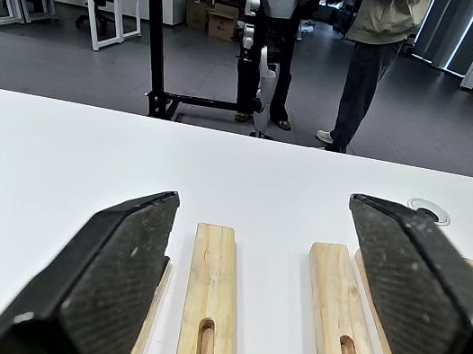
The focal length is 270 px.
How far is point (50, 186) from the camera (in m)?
0.29
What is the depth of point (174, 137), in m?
0.42
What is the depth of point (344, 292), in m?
0.23
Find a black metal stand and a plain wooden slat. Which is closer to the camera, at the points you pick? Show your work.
Black metal stand: pixel (164, 103), depth ≈ 169.5 cm
Plain wooden slat: pixel (205, 349), depth ≈ 17.7 cm
Compare the depths: 17.7 < 169.5
Answer: plain wooden slat
